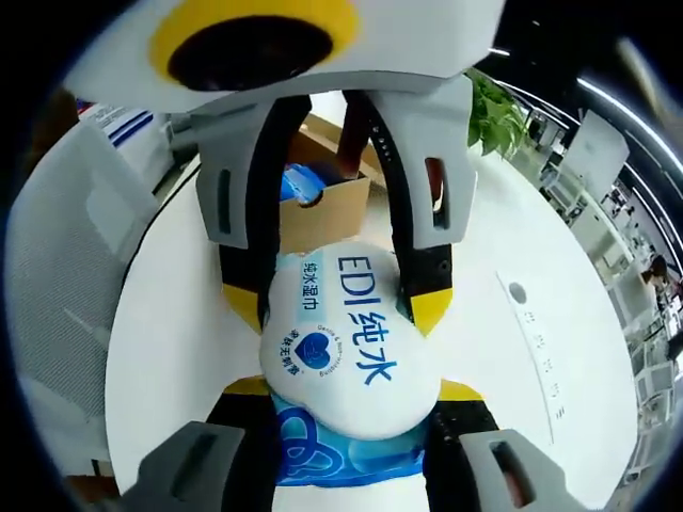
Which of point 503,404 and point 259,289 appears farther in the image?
point 503,404

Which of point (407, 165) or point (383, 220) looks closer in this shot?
point (407, 165)

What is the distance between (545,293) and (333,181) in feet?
1.366

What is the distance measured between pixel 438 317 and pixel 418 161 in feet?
0.230

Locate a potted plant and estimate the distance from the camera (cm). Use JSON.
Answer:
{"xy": [494, 108], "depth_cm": 33.6}

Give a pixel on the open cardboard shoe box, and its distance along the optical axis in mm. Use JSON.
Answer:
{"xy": [320, 208], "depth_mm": 223}

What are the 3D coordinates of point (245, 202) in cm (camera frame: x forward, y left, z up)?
(7.3, 3.9, 2.7)

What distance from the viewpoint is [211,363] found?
0.575 ft

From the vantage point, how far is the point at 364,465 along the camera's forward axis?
61 mm

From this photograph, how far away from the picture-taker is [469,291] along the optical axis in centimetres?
27.7

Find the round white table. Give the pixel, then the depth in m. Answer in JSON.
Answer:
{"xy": [513, 405], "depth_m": 0.185}

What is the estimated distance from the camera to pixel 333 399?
0.071 metres

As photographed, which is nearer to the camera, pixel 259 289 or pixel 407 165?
pixel 407 165

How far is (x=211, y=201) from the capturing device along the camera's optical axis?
0.073m

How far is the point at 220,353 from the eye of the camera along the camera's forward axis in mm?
183

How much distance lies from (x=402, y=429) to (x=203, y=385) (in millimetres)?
191

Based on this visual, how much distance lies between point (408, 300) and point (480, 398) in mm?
54

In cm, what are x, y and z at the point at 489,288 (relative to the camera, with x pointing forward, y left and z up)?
(28.6, -19.8, -2.0)

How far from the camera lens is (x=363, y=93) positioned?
50 mm

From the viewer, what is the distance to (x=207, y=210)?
77 millimetres
